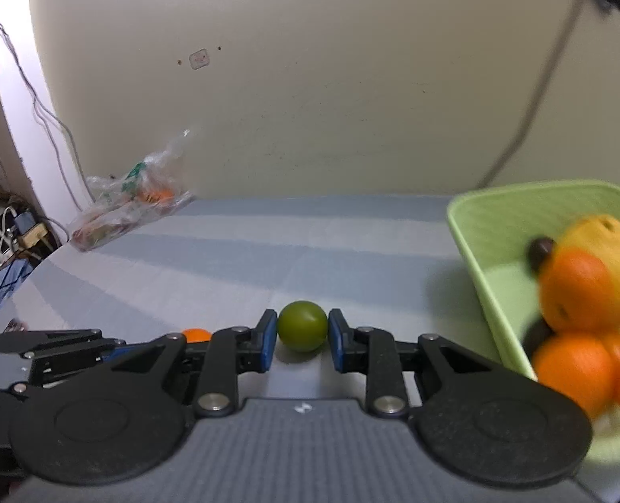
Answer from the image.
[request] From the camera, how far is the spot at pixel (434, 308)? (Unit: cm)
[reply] I'd estimate 16.8 cm.
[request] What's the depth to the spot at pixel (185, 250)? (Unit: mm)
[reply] Its depth is about 317 mm.
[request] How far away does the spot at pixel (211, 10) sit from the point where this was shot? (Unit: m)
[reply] Roughly 0.266 m.
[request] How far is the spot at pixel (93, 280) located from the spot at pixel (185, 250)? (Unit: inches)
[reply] roughly 5.8 in
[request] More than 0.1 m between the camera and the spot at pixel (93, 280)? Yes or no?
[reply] Yes.
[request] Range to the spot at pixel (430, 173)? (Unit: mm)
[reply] The camera is 305 mm from the spot at pixel (430, 173).
